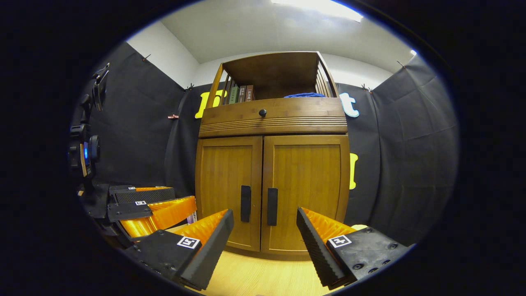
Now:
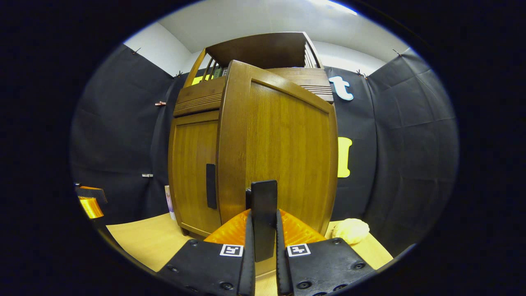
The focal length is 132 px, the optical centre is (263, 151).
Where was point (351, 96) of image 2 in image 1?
[357, 113]
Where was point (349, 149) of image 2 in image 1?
[355, 164]
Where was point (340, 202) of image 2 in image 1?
[349, 210]
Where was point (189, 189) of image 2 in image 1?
[219, 206]
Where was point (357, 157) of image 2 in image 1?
[362, 170]
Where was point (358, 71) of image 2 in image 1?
[363, 86]
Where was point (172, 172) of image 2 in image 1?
[200, 191]
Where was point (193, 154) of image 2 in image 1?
[224, 175]
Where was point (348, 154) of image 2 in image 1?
[354, 169]
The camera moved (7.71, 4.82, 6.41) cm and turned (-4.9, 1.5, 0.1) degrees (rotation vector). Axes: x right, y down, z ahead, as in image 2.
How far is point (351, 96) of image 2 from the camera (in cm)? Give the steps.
Match in image 1: (357, 113)
Lens distortion: too large to triangulate
Depth ≈ 81.6 cm
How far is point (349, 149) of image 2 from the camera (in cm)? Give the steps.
Match in image 1: (355, 164)
Lens distortion: too large to triangulate
Depth ≈ 83.2 cm
